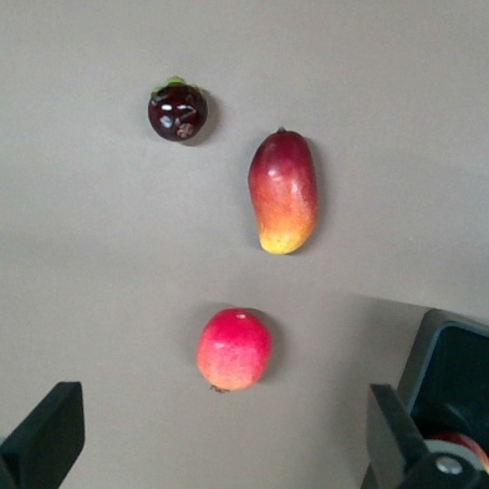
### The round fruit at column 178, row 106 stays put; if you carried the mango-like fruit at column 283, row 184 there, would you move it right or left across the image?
left

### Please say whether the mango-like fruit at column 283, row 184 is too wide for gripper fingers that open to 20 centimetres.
no

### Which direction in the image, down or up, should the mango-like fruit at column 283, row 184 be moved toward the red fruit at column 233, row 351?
down

